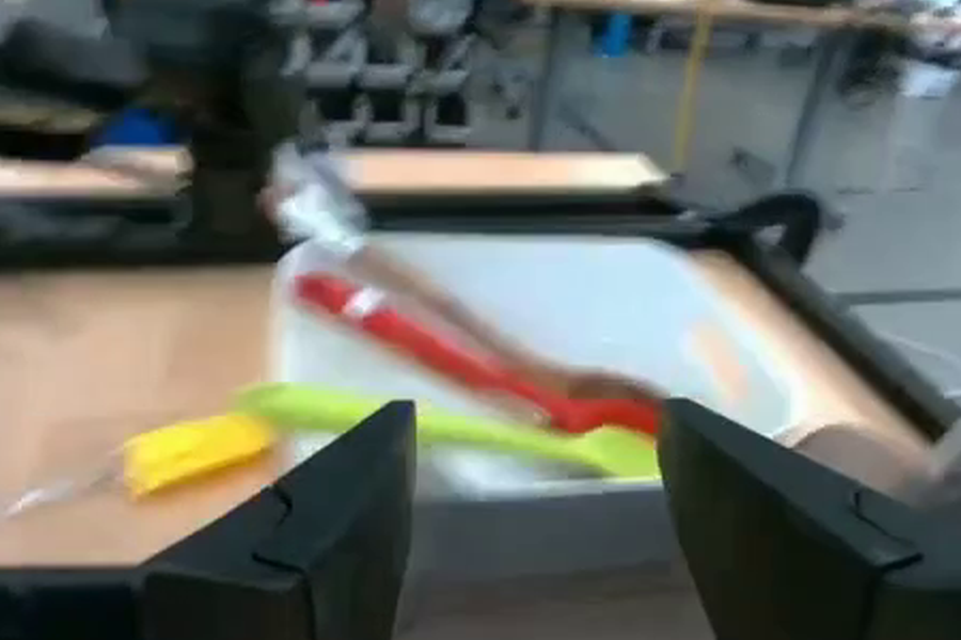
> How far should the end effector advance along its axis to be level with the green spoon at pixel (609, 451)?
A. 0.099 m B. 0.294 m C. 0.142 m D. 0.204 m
C
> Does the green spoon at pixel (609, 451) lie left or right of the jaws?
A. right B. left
A
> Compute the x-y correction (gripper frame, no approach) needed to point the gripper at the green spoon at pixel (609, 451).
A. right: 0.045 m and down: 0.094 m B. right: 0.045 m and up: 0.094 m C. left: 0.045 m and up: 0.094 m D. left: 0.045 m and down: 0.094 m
A
